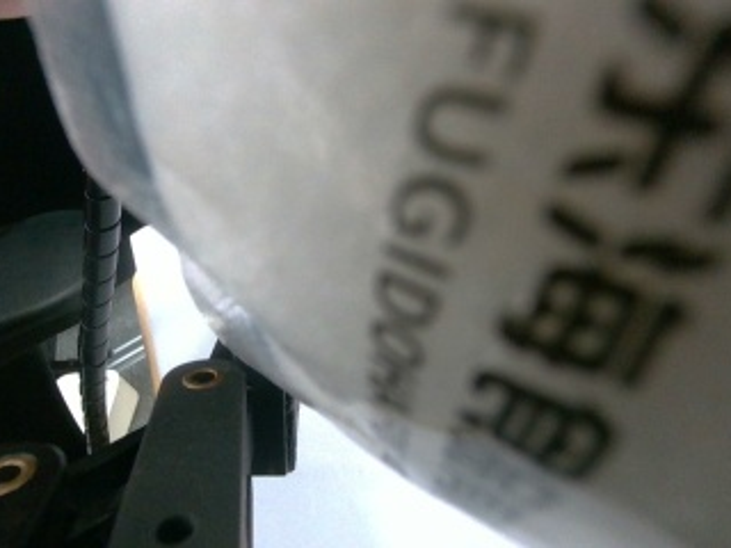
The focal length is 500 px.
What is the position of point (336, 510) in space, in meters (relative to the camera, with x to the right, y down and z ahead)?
(-0.012, 0.098, 0.204)

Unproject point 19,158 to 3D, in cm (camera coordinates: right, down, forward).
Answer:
(-19.0, -6.3, 25.6)

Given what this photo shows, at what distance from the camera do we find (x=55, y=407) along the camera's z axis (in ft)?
0.89

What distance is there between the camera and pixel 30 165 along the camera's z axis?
0.853 ft

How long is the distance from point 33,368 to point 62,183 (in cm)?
10.5

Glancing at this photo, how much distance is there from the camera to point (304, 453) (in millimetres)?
224

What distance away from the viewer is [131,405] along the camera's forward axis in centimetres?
109.7

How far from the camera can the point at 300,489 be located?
214 mm

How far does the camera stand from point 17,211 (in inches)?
10.41

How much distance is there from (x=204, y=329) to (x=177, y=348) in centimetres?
2.0

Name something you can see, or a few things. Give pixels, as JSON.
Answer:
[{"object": "pouch", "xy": [485, 229]}]

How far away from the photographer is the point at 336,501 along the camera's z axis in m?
0.21

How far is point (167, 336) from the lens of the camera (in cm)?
30.1

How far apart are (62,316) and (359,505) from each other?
155 millimetres

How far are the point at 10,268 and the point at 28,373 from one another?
0.06 m
